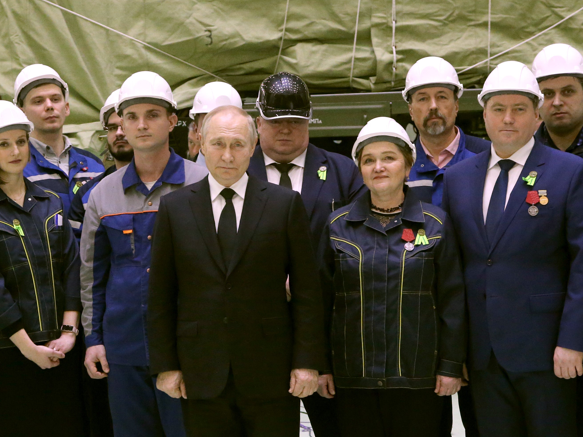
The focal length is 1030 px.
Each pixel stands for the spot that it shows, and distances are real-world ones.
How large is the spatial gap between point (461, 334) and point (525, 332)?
214mm

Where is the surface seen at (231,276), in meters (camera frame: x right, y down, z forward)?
(-0.20, 0.19, 3.42)

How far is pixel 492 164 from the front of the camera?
3834 mm

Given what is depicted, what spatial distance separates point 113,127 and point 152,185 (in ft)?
2.25

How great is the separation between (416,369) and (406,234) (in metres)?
0.47

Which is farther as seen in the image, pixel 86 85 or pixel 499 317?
pixel 86 85

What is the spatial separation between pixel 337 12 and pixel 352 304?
3352 millimetres

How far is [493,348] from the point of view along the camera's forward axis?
143 inches

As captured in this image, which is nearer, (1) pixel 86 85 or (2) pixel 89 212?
(2) pixel 89 212

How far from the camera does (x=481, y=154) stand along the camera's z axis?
3880 millimetres

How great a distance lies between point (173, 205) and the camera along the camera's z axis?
11.6 ft

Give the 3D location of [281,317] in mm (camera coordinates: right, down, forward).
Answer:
(-34, 333, 3462)

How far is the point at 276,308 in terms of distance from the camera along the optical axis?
3464mm

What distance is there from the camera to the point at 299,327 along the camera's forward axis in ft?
11.4

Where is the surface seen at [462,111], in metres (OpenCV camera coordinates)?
(1.13, -0.71, 6.98)

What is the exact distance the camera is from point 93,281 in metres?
3.84

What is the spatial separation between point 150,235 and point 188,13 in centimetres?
306

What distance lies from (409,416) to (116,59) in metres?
3.72

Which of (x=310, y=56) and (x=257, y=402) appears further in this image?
(x=310, y=56)

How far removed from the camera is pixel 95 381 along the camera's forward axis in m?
4.31

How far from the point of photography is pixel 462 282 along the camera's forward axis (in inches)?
144
